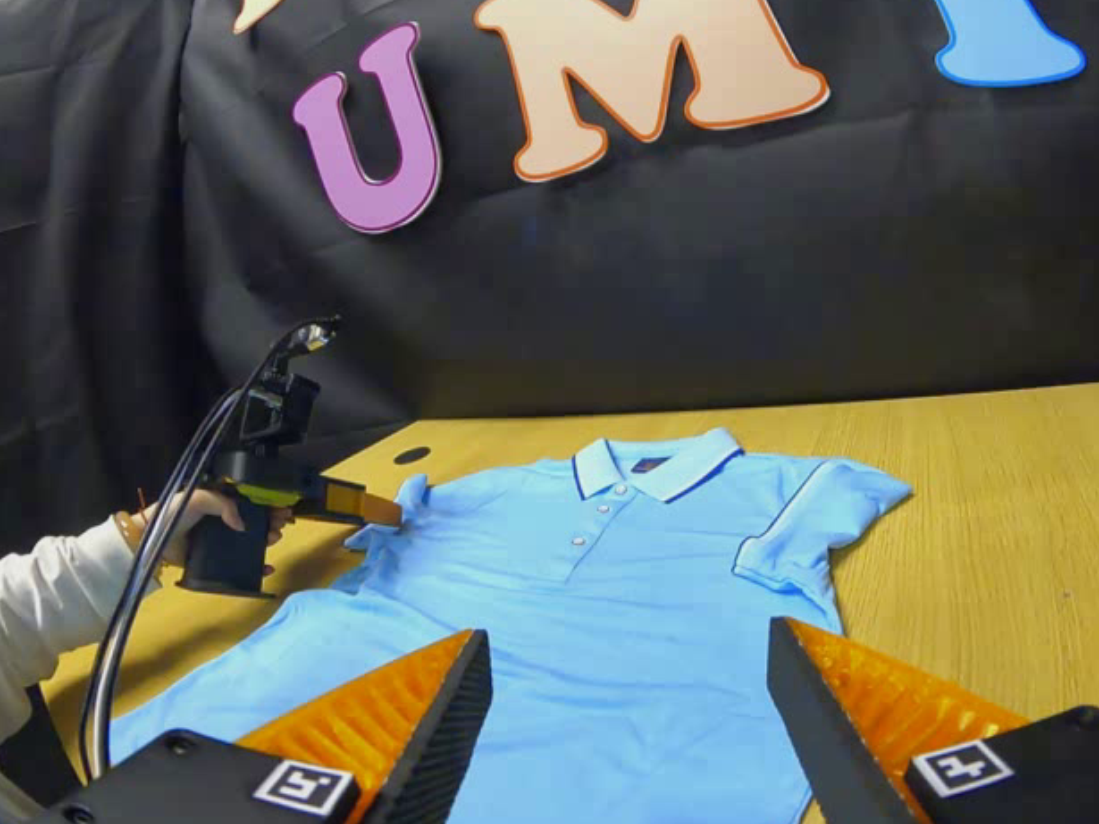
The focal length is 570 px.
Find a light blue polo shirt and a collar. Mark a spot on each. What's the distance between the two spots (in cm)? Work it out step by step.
Light blue polo shirt: at (626, 572), depth ≈ 38.7 cm
Collar: at (697, 456), depth ≈ 54.8 cm
Offset across the image ≈ 10.1 cm
Depth offset = 54.8 - 38.7 = 16.1 cm
Distance = sqrt(offset across the image^2 + depth offset^2) = sqrt(10.1^2 + 16.1^2) = 19.0 cm
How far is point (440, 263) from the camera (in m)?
0.711
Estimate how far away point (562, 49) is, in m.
0.549
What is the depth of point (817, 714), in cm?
9.5
